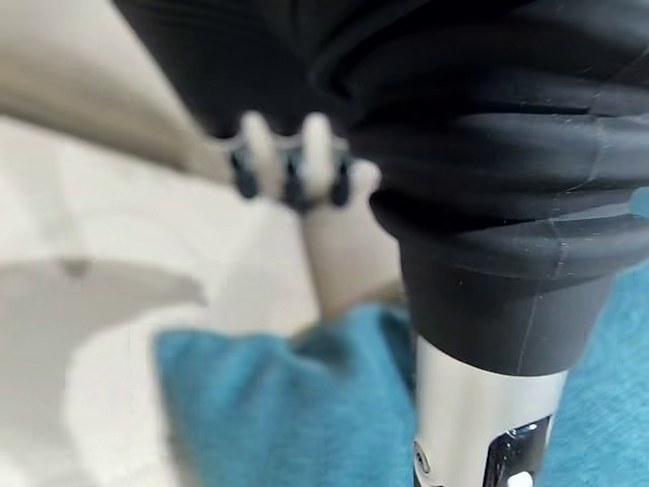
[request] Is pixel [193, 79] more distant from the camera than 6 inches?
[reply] no
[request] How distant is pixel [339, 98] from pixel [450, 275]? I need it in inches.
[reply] 1.8 inches
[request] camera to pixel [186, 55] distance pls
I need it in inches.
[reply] 2.9 inches
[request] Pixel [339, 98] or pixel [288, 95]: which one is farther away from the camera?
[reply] pixel [288, 95]
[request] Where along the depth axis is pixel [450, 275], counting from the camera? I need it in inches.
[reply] 2.8 inches
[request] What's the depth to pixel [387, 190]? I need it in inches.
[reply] 2.9 inches
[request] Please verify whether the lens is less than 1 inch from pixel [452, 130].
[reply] no
